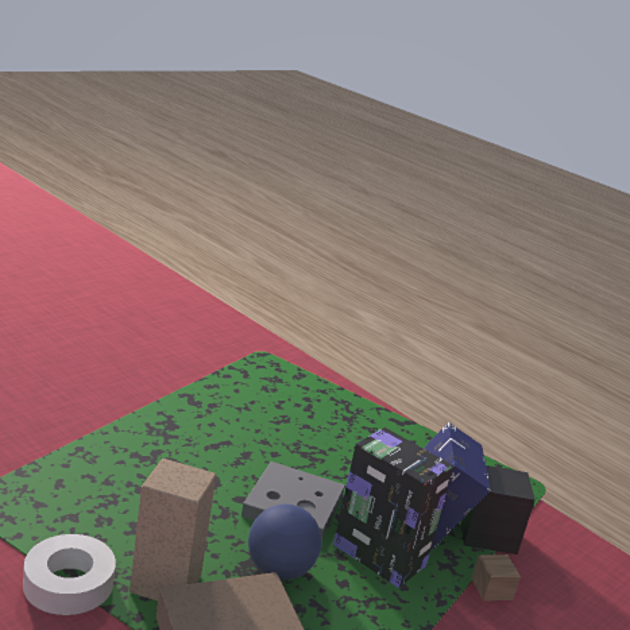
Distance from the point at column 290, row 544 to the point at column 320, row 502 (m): 0.108 m
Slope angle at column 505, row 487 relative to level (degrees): 1 deg
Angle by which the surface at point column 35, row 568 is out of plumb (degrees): 90 deg
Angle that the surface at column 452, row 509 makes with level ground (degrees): 90 deg
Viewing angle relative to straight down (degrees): 65 deg
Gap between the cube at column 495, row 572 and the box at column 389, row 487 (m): 0.038 m
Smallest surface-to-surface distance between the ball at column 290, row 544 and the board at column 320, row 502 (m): 0.022 m
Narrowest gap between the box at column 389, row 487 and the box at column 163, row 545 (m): 0.117 m
